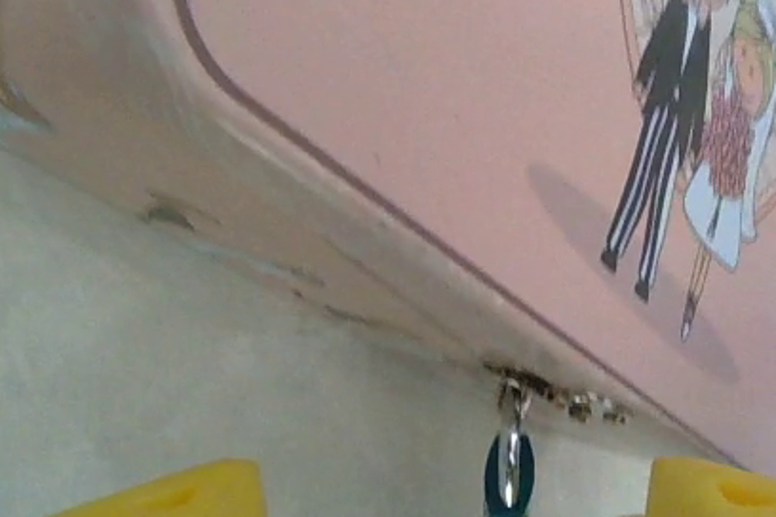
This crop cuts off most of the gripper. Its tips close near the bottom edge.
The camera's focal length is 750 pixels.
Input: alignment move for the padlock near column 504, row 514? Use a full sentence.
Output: In the plane at right angles to the fingers, the tool must move to align with the padlock near column 504, row 514 by 12 mm right and 65 mm down.
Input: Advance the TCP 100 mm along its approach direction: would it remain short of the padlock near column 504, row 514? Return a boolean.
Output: false
